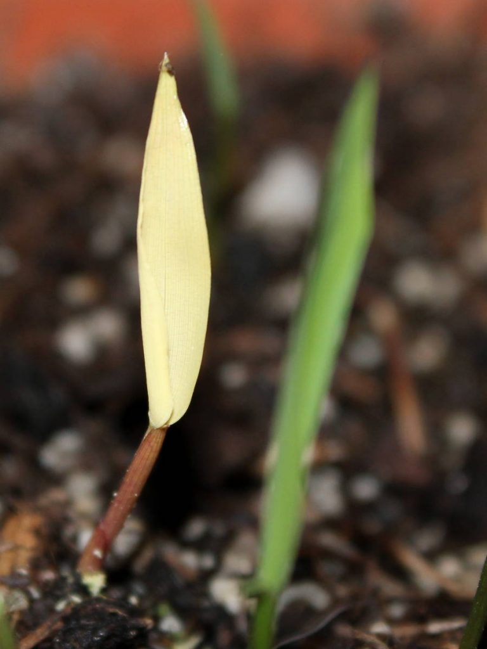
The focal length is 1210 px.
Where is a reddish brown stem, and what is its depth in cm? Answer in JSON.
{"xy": [122, 502], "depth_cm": 6.8}
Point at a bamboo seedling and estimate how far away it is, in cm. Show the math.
Position in the image: (163, 299)
Endpoints: (97, 587), (167, 57)
Size in pixels = √((167 − 97)² + (587 − 57)²) = 535 px
Real size ≈ 2.7 cm
Depth = focal length × real size ÷ size in pixels = 1210 × 2.7 ÷ 535 = 6.1 cm
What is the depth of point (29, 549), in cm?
7.4
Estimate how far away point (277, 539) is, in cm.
7.0
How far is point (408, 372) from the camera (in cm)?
10.4
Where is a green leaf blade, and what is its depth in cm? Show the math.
Position in the image: (319, 331)
Endpoints: (260, 647), (370, 71)
Size in pixels = √((370 − 260)² + (647 − 71)²) = 586 px
Real size ≈ 3.5 cm
Depth = focal length × real size ÷ size in pixels = 1210 × 3.5 ÷ 586 = 7.2 cm
